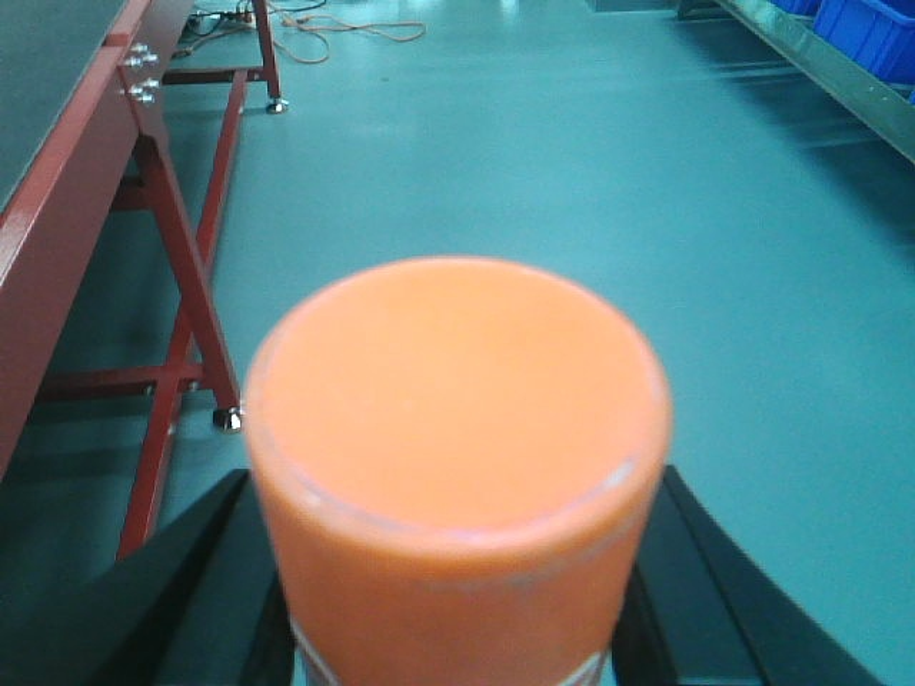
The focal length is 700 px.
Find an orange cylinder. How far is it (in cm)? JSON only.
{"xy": [459, 418], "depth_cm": 8.0}
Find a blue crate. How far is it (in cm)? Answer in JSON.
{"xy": [872, 29], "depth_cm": 174.2}
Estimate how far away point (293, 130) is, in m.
2.22
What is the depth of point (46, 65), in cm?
85.5
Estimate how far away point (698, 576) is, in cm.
8.6
